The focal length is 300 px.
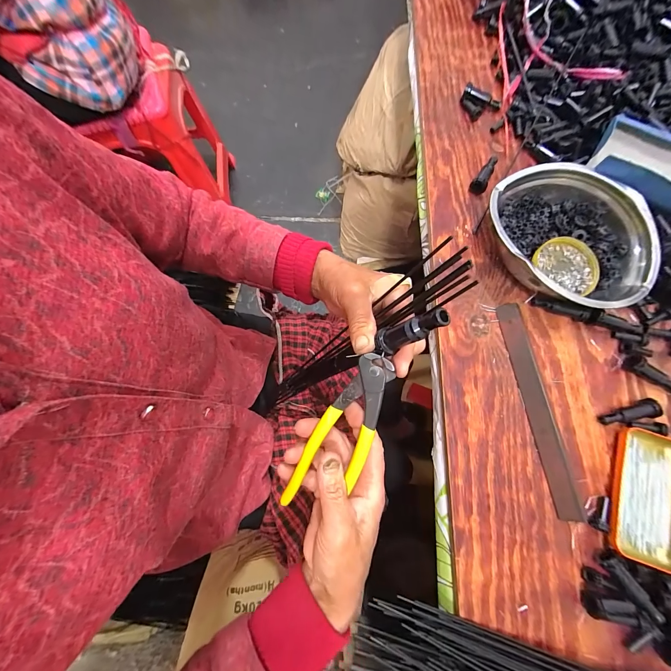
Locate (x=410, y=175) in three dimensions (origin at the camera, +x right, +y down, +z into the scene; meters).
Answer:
(0.217, -0.464, 0.874)

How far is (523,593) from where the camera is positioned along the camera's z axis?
34.2 cm

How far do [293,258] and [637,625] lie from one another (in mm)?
540

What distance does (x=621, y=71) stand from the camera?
49.2 cm

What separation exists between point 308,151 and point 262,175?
0.908 ft

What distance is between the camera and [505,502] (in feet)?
1.186

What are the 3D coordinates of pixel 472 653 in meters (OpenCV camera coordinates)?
(0.143, 0.331, 0.314)

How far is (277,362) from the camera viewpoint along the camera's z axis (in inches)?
20.87

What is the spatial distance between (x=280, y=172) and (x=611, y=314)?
64.57 inches

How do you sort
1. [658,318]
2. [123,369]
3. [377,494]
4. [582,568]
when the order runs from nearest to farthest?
[123,369]
[377,494]
[582,568]
[658,318]

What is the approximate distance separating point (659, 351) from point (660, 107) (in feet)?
1.209

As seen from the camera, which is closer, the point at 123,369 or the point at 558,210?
the point at 123,369

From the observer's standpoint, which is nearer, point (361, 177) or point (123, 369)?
point (123, 369)

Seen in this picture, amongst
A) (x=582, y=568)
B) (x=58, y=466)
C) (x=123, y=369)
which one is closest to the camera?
(x=58, y=466)

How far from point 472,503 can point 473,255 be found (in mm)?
333

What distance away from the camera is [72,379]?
162 millimetres

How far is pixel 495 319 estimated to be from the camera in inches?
16.50

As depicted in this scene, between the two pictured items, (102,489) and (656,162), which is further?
(656,162)

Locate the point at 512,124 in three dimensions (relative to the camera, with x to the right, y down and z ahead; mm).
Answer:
(296, -352, 504)

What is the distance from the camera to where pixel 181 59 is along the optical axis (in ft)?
3.175

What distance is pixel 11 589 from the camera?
5.38 inches

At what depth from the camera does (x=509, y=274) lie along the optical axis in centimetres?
43.4

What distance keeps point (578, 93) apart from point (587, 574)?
689mm
